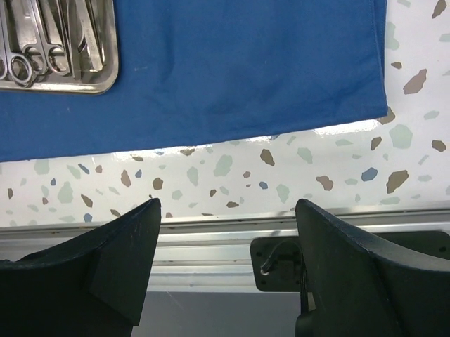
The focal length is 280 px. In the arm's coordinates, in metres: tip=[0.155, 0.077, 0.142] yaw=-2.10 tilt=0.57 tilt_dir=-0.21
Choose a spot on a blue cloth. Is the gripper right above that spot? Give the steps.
Blue cloth: at (216, 70)
Going straight down, the gripper lands at: (257, 146)
Gap right in the image: about -0.037 m
Gap up in the image: about 0.071 m
Image right, in the arm's axes = (cos(yaw), sin(yaw)) = (cos(-2.10), sin(-2.10)) = (-0.505, -0.863)
Image up, in the arm's axes = (-sin(yaw), cos(yaw)) = (0.863, -0.505)
Move = gap right * image right + gap up * image up = -0.037 * (-0.505, -0.863) + 0.071 * (0.863, -0.505) = (0.080, -0.004) m
Goal = tip + move = (0.155, 0.077) + (0.080, -0.004) = (0.235, 0.073) m
Length of the move = sqrt(0.080^2 + (-0.004)^2) = 0.080 m
Lined up (within 0.02 m)? 0.080 >= 0.02, so no
